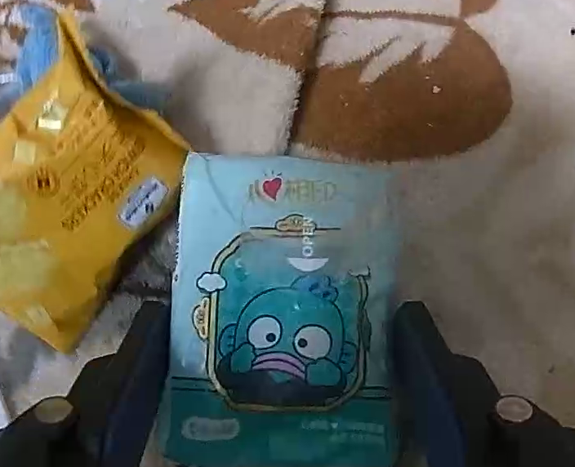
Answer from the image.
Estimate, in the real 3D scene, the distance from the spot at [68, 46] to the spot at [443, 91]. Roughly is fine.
About 11 cm.
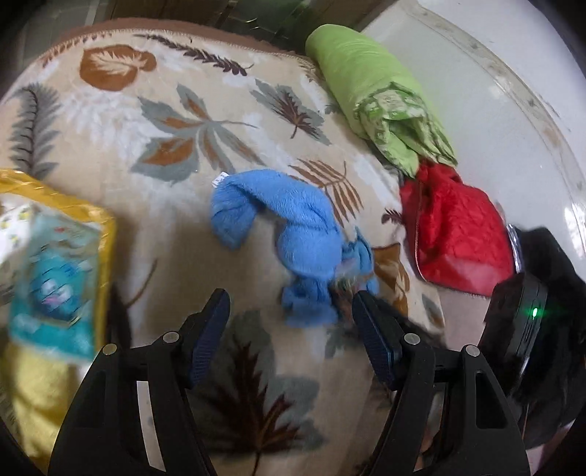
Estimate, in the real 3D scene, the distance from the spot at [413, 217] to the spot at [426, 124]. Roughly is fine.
About 18 cm.
